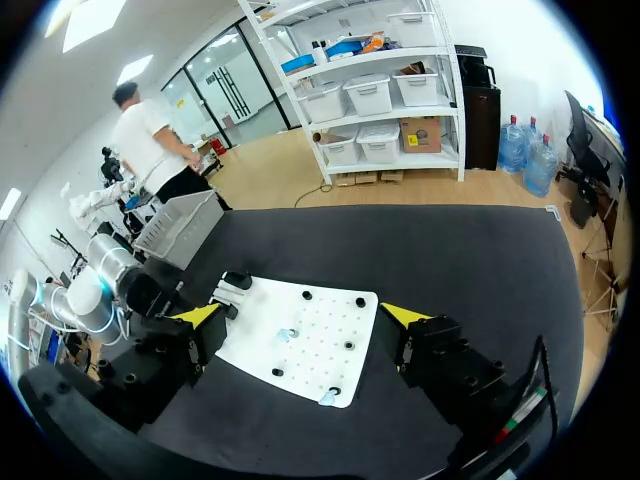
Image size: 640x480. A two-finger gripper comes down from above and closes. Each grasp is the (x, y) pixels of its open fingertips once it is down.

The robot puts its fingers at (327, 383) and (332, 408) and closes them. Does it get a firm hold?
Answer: Yes

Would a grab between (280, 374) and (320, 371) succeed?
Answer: No

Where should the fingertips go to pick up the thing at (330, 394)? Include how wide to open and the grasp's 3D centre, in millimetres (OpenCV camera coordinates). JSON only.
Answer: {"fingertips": [[317, 392], [348, 396]], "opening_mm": 37, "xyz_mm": [29, 184, 188]}

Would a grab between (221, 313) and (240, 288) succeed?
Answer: No

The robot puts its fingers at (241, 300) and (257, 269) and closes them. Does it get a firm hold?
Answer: Yes

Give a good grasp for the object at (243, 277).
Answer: [[235, 301], [242, 267]]

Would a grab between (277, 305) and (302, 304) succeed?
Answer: No

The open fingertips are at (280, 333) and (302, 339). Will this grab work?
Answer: Yes

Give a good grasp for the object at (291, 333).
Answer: [[270, 345], [310, 322]]

